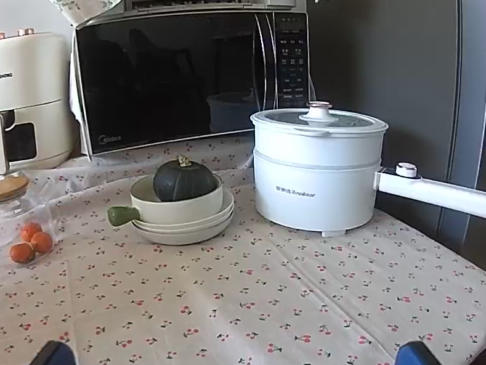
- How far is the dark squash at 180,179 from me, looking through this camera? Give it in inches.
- 21.8 inches.
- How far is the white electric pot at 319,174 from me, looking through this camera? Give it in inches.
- 20.9 inches.
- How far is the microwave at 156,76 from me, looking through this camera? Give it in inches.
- 23.9 inches.
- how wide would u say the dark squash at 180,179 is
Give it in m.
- 0.088 meters.
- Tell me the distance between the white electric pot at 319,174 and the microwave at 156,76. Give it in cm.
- 32.9 centimeters.
